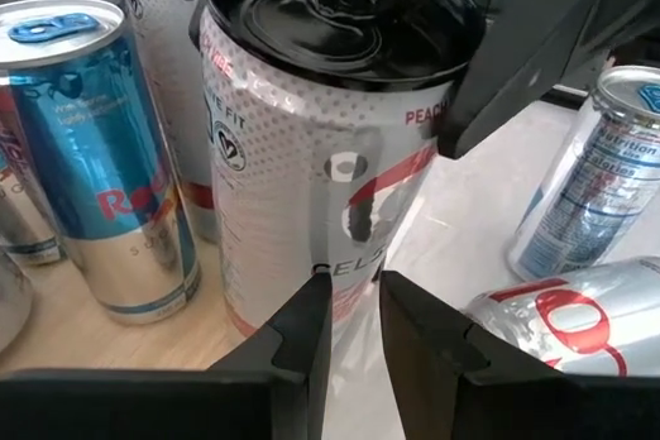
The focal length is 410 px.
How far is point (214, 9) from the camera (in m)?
0.086
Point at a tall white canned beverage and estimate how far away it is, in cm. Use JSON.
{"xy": [329, 86], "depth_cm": 8.0}
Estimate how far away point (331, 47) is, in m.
0.084
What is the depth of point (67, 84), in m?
0.118
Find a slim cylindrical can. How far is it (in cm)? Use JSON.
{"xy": [46, 58], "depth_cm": 11.2}
